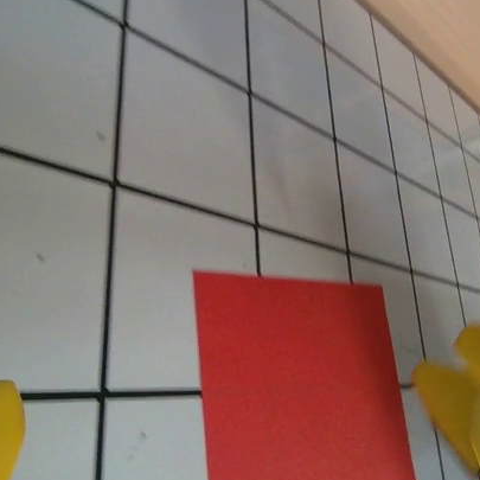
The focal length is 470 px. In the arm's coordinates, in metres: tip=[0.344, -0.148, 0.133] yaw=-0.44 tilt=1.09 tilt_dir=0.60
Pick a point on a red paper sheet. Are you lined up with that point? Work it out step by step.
Red paper sheet: at (307, 440)
Spot straight below the gripper: (16, 419)
Error right in the picture: about 0.170 m
Error up in the picture: about -0.007 m
Picture right, in the arm's axes = (cos(yaw), sin(yaw)) = (cos(-0.44), sin(-0.44)) = (0.905, -0.426)
Picture up, in the arm's axes = (-sin(yaw), cos(yaw)) = (0.426, 0.905)
Move = error right * picture right + error up * picture up = 0.170 * (0.905, -0.426) + (-0.007) * (0.426, 0.905) = (0.151, -0.079) m
Goal = tip + move = (0.344, -0.148) + (0.151, -0.079) = (0.495, -0.227) m
Distance to move = sqrt(0.151^2 + (-0.079)^2) = 0.170 m
Lined up (within 0.02 m)? 0.170 >= 0.02, so no
